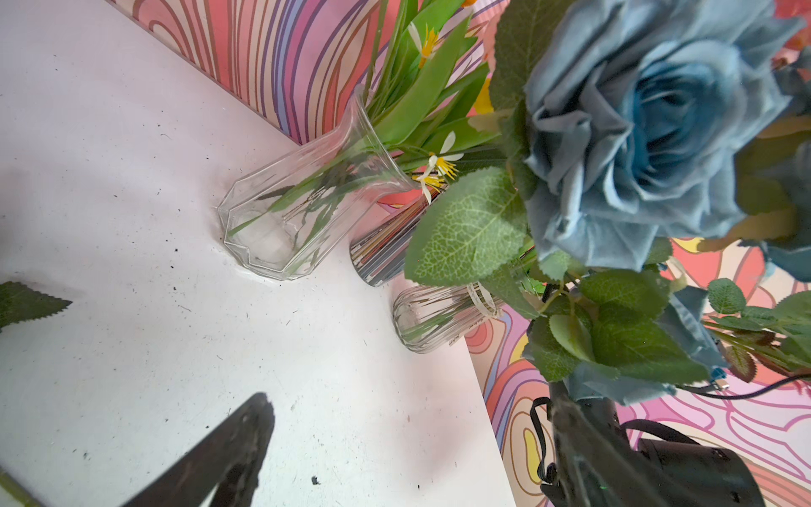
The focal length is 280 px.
1. What left/right and up/down correction puts the vase at (x=294, y=206) dead ahead of the jaws (cm)? Answer in JSON. Use signs: + is right and down.
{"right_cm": -10.2, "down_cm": -0.5}
2. How far is it, along the gripper's heading, from the fingertips to the vase at (x=294, y=206) (cm)? Answer in JSON.
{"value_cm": 18.2}
